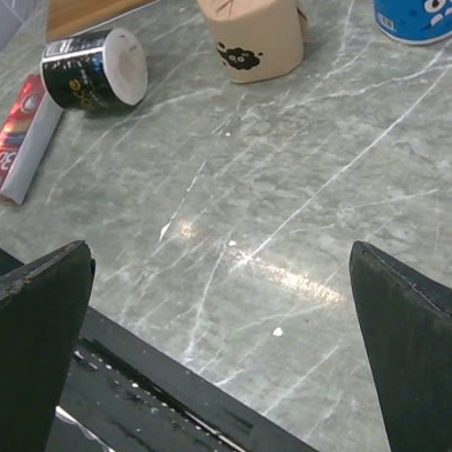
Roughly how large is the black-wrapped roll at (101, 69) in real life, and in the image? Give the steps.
Physical span ≈ 13.2 cm
Edge pixels: (44, 79), (145, 63)
Apparent span = √((145 − 44)² + (79 − 63)²) = 102 px
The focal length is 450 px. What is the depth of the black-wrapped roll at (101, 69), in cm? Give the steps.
Depth = focal length × physical span ÷ apparent span = 450 × 13.2 ÷ 102 = 58.2 cm
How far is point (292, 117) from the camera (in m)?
0.53
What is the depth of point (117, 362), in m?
0.47
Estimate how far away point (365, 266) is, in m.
0.13
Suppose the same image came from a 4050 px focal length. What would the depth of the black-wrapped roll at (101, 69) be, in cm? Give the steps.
Depth = focal length × physical span ÷ apparent span = 4050 × 13.2 ÷ 102 = 524.1 cm
